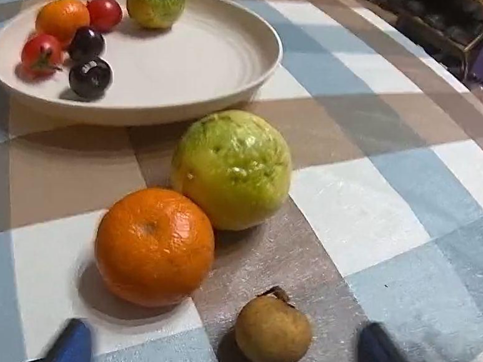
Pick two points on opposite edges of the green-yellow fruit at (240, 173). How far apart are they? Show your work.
Real size ≈ 4.5 cm
Edges: (191, 126), (277, 209)
Apparent size = √((277 - 191)² + (209 - 126)²) = 120 px
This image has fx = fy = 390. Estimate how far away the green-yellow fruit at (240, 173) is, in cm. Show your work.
Distance from the camera = focal length × real size / apparent size = 390 × 4.5 / 120 = 14.6 cm
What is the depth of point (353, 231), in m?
0.180
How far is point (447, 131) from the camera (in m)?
0.263
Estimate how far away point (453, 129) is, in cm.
26.9
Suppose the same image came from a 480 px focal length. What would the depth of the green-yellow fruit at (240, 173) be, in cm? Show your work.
Distance from the camera = focal length × real size / apparent size = 480 × 4.5 / 120 = 18.0 cm
